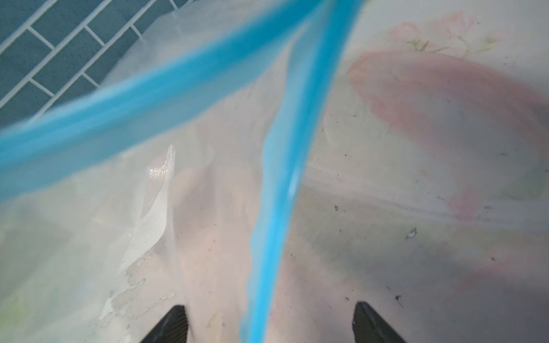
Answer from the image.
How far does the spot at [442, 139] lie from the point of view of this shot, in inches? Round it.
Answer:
approx. 6in
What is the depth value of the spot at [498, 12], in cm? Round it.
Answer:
approx. 20cm
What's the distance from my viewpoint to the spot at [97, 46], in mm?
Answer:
approx. 418mm
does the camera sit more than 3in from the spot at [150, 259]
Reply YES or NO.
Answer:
YES
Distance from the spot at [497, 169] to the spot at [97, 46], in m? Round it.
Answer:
approx. 0.58m
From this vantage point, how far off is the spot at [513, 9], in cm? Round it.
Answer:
approx. 19cm
